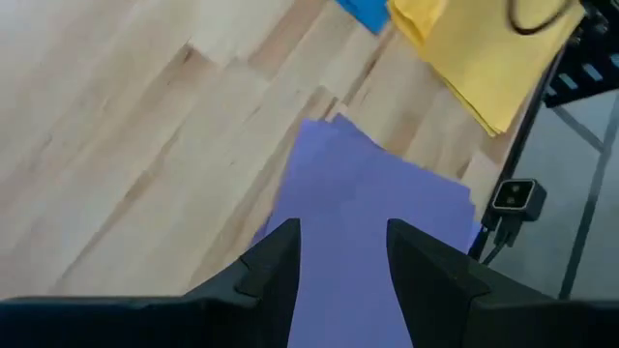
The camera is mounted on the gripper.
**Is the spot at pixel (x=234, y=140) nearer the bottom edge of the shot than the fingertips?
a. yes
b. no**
b. no

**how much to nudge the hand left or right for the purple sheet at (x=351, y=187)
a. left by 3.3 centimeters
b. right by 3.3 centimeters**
b. right by 3.3 centimeters

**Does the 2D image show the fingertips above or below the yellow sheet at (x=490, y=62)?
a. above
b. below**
b. below

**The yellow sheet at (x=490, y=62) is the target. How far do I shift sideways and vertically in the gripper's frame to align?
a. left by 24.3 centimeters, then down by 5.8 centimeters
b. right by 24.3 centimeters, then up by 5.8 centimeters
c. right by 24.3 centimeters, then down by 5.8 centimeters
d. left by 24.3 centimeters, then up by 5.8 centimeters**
b. right by 24.3 centimeters, then up by 5.8 centimeters

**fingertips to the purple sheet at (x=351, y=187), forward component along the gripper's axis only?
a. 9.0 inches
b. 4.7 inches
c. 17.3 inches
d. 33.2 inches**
a. 9.0 inches

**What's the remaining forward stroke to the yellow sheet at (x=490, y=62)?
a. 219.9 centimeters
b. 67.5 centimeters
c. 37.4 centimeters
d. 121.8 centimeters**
c. 37.4 centimeters

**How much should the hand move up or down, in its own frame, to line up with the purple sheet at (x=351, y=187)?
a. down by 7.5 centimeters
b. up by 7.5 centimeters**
a. down by 7.5 centimeters

